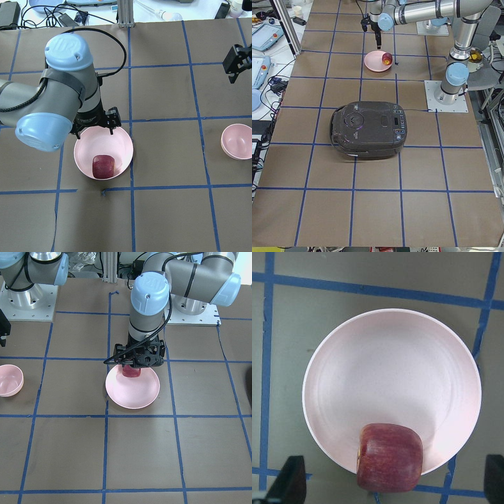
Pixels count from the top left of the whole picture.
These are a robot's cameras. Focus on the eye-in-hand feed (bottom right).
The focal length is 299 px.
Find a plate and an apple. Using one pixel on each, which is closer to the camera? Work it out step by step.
Plate: at (386, 364), depth ≈ 34.2 cm
Apple: at (389, 457), depth ≈ 29.4 cm
Depths: 29.4 < 34.2
Closer: apple
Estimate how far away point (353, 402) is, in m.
0.354
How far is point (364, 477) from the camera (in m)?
0.300
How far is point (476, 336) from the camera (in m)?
0.335
